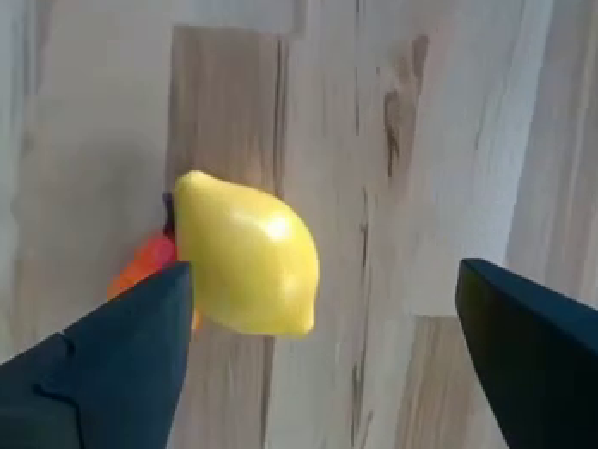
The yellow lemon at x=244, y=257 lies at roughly 169 mm from the camera.
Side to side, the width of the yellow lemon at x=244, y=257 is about 43 mm.
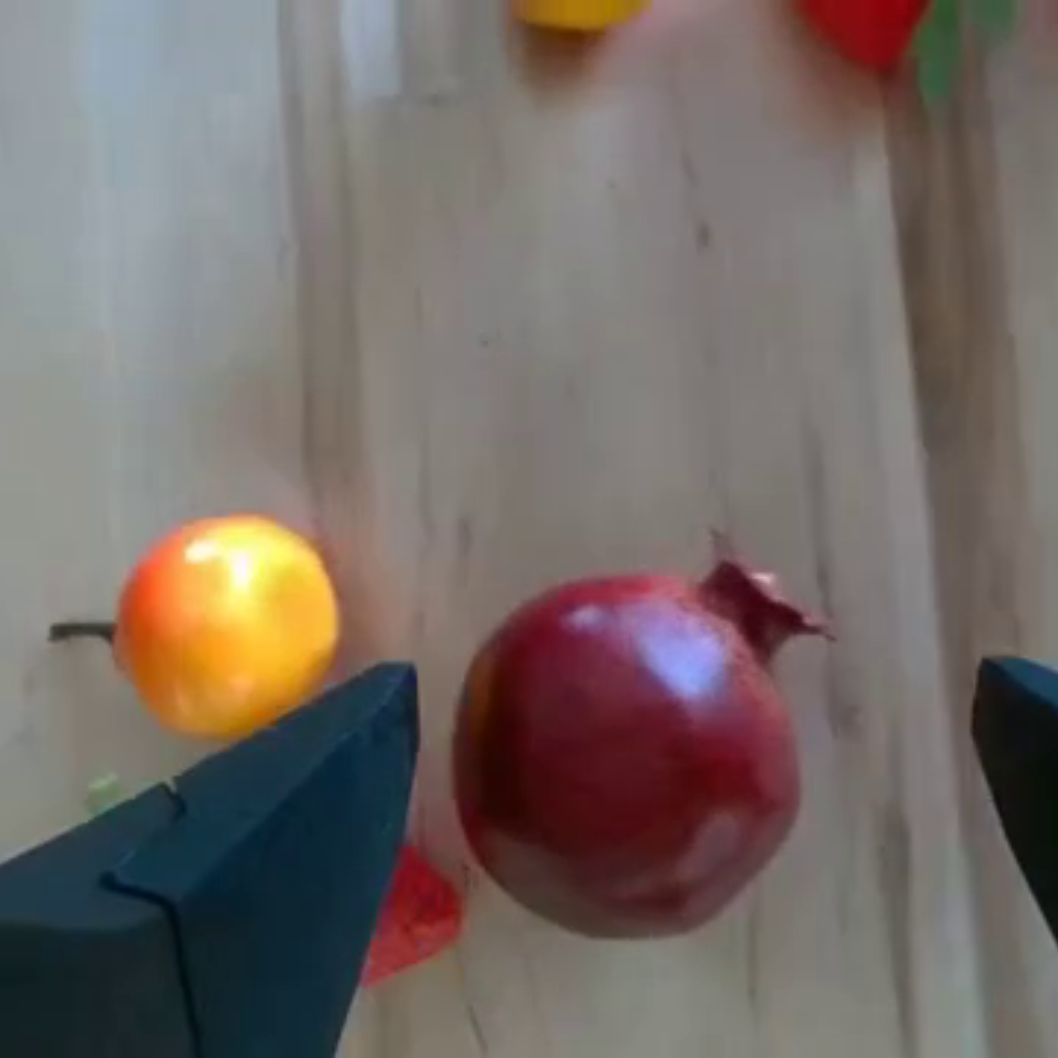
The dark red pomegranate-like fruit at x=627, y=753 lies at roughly 108 mm from the camera.
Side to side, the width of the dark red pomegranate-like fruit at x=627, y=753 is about 42 mm.
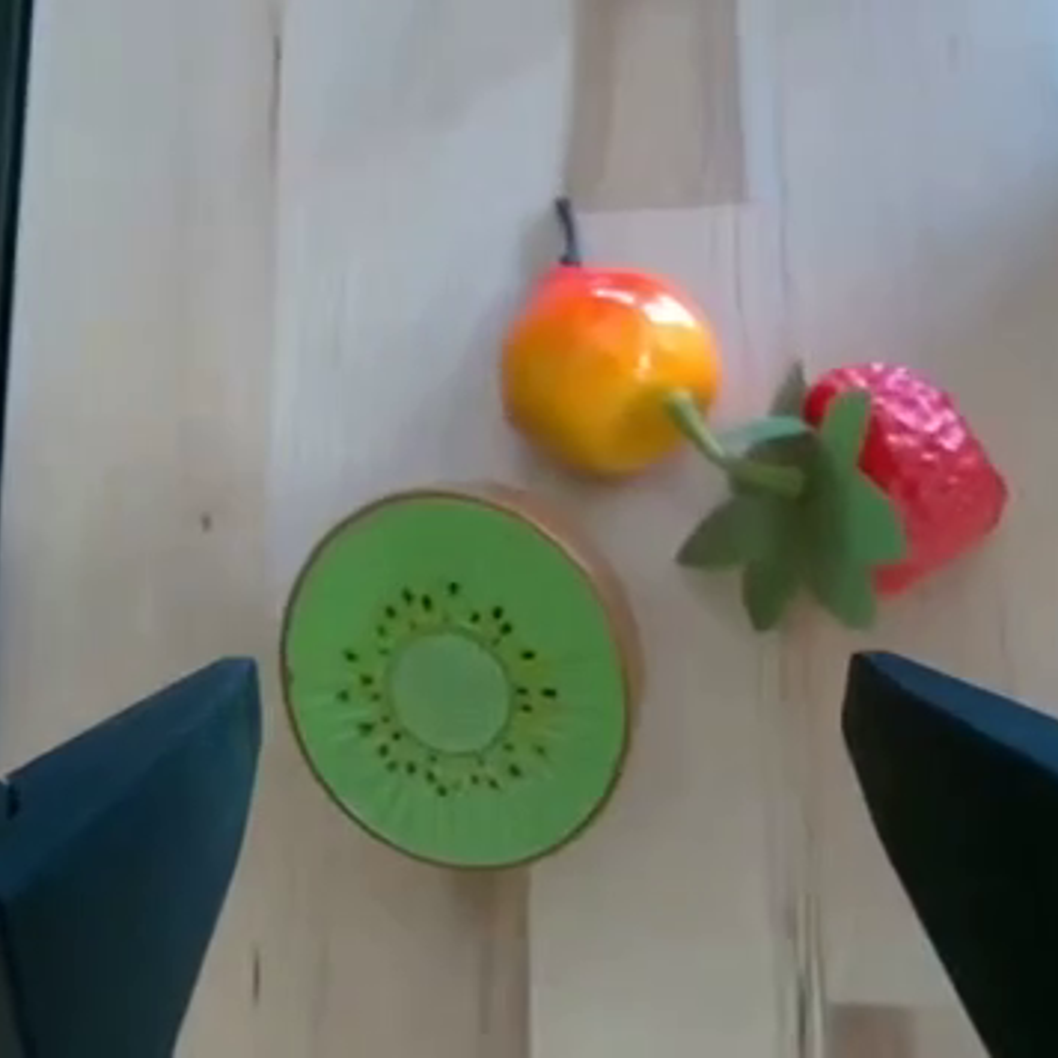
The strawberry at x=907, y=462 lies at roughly 125 mm from the camera.
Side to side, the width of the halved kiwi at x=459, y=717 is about 47 mm.
